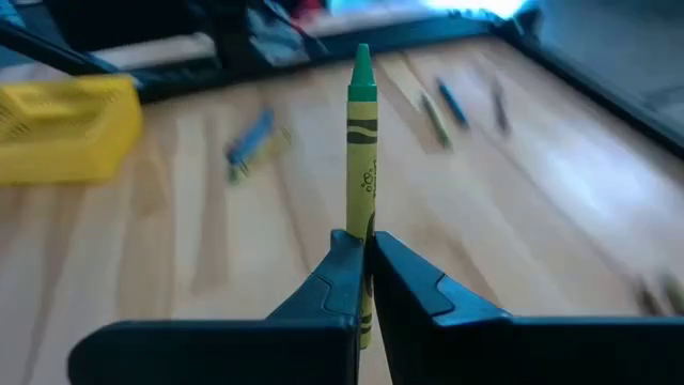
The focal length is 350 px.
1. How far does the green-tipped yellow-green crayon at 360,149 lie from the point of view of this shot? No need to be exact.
Depth: 9 centimetres.
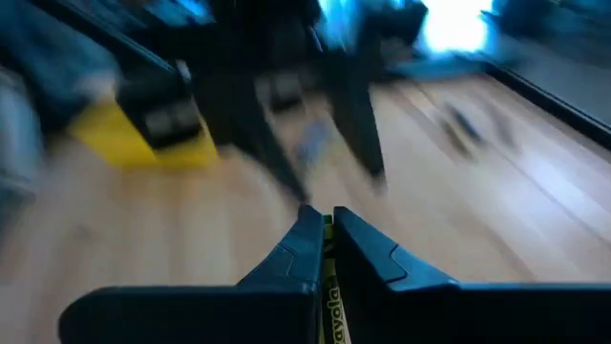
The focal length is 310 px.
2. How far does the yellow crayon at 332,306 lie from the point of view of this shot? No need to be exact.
Depth: 9 centimetres.
